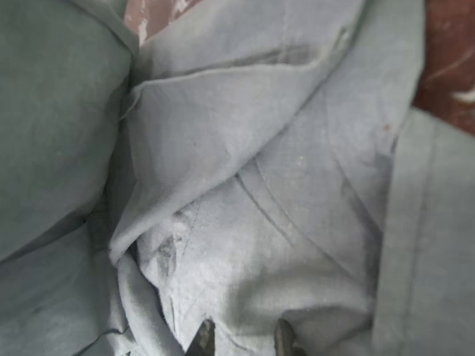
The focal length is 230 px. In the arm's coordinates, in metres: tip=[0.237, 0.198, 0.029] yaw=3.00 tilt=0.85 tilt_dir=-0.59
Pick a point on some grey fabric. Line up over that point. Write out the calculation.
Grey fabric: pixel (454, 206)
Where the gripper would land: (246, 325)
Offset right in the picture ~ 0.059 m
Offset up in the picture ~ 0.054 m
Picture right, in the arm's axes = (cos(yaw), sin(yaw)) = (cos(3.00), sin(3.00)) = (-0.990, 0.141)
Picture up, in the arm's axes = (-sin(yaw), cos(yaw)) = (-0.141, -0.990)
Move = offset right * picture right + offset up * picture up = 0.059 * (-0.990, 0.141) + 0.054 * (-0.141, -0.990) = (-0.066, -0.045) m
New position = tip + move = (0.237, 0.198) + (-0.066, -0.045) = (0.171, 0.153) m
Length of the move = sqrt((-0.066)**2 + (-0.045)**2) = 0.080 m
Lined up to begin with (within 0.02 m)? 0.080 >= 0.02, so no
